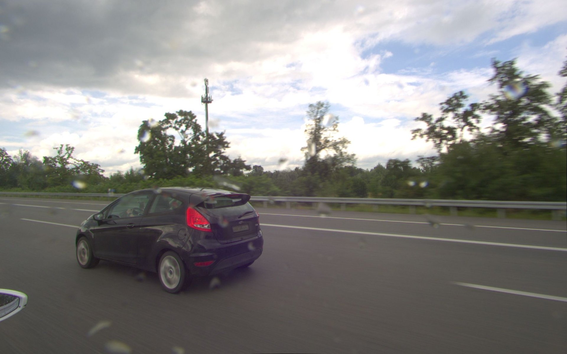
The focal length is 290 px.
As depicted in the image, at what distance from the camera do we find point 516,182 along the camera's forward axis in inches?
702

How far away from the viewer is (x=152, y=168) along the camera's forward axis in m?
36.4

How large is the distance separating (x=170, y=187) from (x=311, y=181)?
48.0ft

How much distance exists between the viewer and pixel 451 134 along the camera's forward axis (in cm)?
3010

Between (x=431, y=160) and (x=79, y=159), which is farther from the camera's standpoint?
(x=79, y=159)

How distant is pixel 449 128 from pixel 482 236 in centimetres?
2722

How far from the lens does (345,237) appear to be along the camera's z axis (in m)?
8.42

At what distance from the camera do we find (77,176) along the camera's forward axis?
48.5 meters

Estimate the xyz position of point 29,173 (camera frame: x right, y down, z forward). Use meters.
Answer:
(-69.78, -2.46, 79.69)

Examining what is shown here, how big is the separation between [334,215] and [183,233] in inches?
474

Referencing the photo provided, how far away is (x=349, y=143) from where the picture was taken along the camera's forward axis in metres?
40.7

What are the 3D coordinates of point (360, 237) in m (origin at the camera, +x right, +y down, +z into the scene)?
(2.22, 1.54, 8.37)

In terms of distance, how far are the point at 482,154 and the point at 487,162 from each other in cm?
56

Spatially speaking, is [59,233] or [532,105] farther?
[532,105]

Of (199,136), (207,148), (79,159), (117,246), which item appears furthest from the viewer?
(79,159)

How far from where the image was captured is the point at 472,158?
16.4m

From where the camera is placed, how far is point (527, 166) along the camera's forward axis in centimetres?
1792

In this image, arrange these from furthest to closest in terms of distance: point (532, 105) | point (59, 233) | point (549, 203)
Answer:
1. point (532, 105)
2. point (549, 203)
3. point (59, 233)

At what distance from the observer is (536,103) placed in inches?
806

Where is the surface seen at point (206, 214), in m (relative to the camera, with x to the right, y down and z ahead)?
(-1.11, 0.45, 4.18)

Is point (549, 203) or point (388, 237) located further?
point (549, 203)

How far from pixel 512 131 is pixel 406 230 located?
15.9 metres

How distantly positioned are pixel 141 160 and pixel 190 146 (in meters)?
6.53
